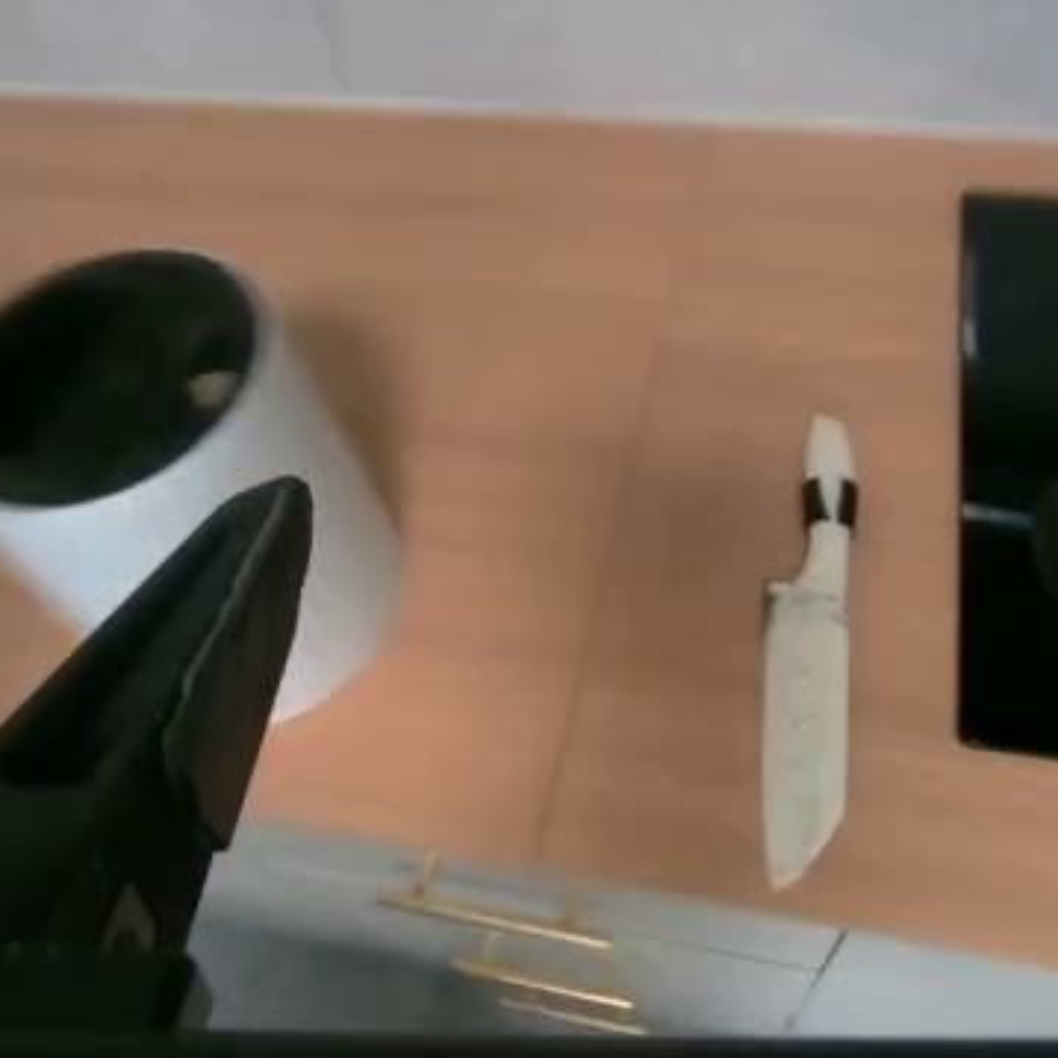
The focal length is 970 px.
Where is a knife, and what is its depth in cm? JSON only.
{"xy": [806, 676], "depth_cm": 48.7}
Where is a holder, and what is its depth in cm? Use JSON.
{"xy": [154, 467], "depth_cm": 37.2}
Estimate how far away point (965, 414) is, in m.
0.589
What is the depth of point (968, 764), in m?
0.467
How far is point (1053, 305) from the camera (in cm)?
63.4
